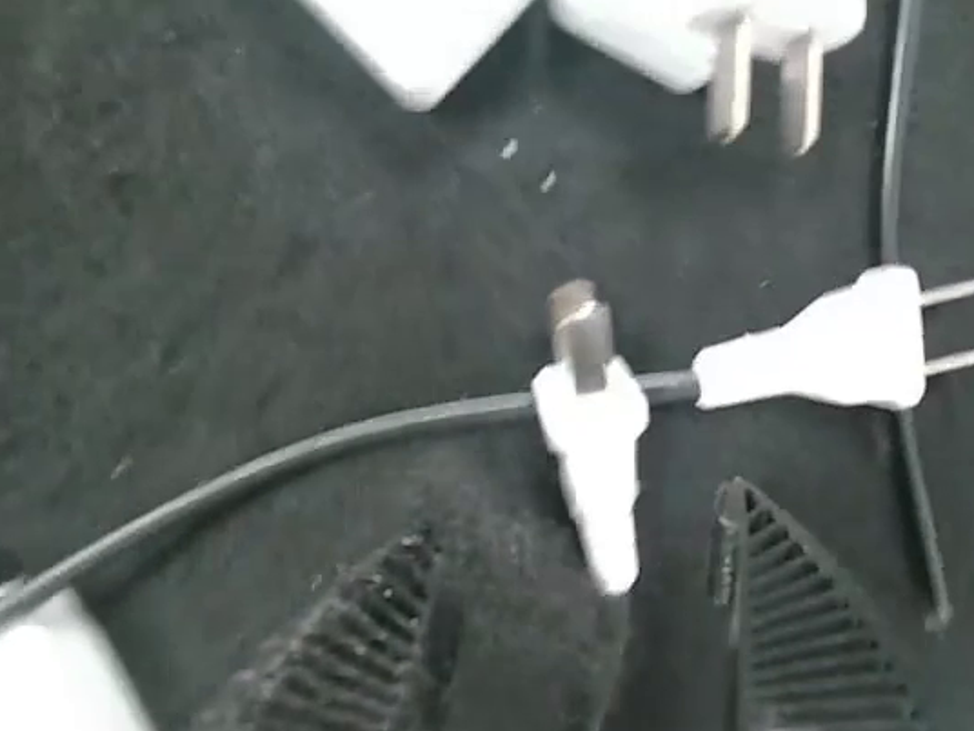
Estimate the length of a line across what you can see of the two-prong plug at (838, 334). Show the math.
Real size ≈ 2.1 cm
Endpoints: (838, 290), (838, 404)
Size in pixels = 404 - 290 = 114 px
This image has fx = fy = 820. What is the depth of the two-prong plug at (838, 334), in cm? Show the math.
Distance = focal length * real size / size in pixels = 820 * 2.1 / 114 = 15.1 cm
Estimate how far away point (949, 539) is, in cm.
16.8
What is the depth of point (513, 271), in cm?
14.2
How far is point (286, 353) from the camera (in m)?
0.137
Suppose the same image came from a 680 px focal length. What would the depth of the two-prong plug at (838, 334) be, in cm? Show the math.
Distance = focal length * real size / size in pixels = 680 * 2.1 / 114 = 12.5 cm
